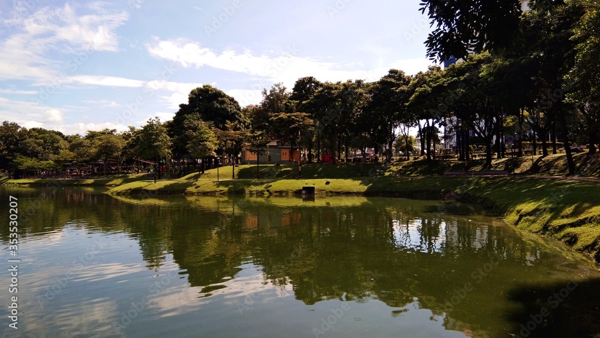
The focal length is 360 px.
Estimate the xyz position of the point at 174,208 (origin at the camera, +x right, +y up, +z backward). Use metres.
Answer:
(-12.06, -3.80, -34.12)

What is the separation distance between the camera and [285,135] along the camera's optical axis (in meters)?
62.3

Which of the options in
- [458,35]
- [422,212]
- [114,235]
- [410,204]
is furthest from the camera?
[410,204]

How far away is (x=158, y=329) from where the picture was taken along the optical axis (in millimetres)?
9211

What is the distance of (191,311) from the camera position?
1027 cm

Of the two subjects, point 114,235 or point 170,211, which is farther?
point 170,211

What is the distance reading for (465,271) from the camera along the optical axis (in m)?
13.7

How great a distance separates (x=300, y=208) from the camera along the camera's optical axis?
33.7m

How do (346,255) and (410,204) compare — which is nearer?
(346,255)

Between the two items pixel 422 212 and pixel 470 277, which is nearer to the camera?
pixel 470 277

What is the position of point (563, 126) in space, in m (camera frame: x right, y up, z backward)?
(25.52, 4.06, -34.41)

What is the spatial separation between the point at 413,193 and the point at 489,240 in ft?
78.9

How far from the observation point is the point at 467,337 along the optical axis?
867cm

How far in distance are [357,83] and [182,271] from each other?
183 feet

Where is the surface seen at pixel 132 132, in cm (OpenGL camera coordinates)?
(-3631, 795, -7725)

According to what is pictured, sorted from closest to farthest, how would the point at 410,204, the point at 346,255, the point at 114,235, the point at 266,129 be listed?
1. the point at 346,255
2. the point at 114,235
3. the point at 410,204
4. the point at 266,129

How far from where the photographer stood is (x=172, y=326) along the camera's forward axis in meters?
9.38

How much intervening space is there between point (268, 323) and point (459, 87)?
4362 cm

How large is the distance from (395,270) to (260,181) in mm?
39945

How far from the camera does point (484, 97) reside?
146 feet

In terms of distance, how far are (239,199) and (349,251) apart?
26.9 m

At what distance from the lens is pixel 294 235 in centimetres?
2103

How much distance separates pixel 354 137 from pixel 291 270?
58.2 meters
